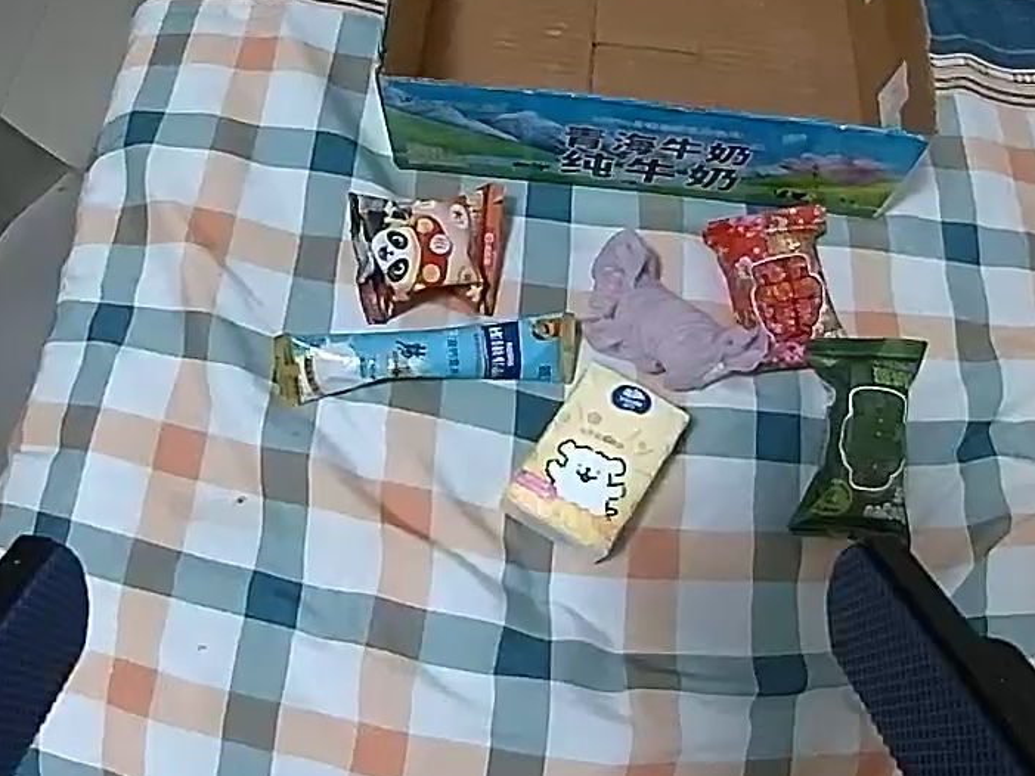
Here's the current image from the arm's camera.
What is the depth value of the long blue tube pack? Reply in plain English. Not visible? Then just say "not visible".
The camera is 53.8 centimeters from the long blue tube pack.
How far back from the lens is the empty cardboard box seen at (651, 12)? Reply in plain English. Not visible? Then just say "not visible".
66.6 centimeters or so.
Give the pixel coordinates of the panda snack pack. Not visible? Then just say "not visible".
(423, 250)
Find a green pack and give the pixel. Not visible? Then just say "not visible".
(862, 440)
